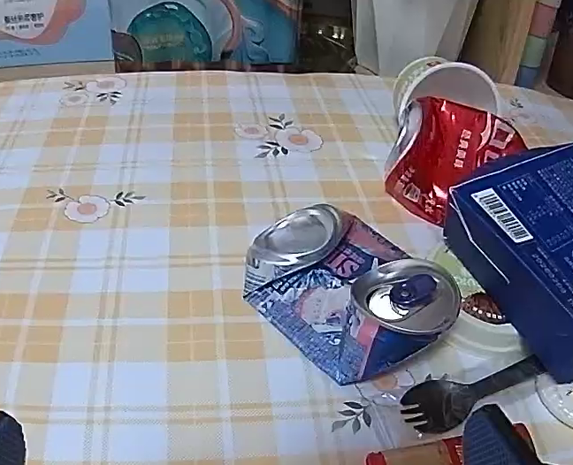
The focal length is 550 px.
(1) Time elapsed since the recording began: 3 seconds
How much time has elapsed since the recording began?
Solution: 3 seconds
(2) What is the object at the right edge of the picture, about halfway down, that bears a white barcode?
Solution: It is a dark blue box.
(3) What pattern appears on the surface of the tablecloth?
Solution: Plaid with flowers
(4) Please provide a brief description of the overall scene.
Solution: Several discarded items, including crushed cans, a box and a disposable utensil, lie on a patterned tablecloth. Most of them are gathered on the right side, while the left side of the table is largely clear. Other packages and items stand along the back edge.
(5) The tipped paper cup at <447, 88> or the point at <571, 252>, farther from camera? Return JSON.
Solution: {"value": "tipped paper cup"}
